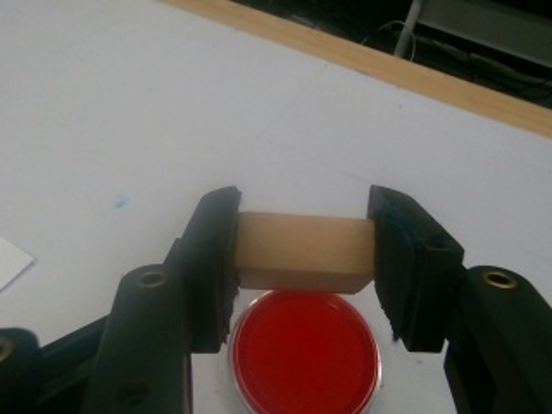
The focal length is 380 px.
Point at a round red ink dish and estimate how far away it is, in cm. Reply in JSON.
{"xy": [306, 363], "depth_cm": 19.0}
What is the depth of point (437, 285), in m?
0.070
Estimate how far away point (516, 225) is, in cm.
28.3
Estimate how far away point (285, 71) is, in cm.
39.0
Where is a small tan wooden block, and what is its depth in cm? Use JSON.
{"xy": [301, 252], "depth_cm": 8.6}
